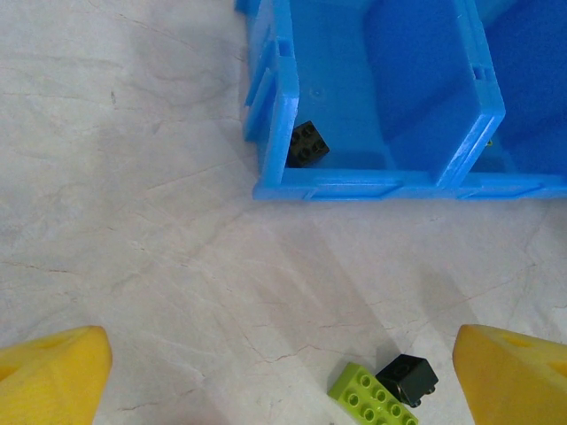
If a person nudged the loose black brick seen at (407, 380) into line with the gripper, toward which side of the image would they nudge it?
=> left
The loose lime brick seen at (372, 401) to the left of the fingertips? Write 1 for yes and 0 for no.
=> 0
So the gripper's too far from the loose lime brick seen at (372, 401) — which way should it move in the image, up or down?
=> down
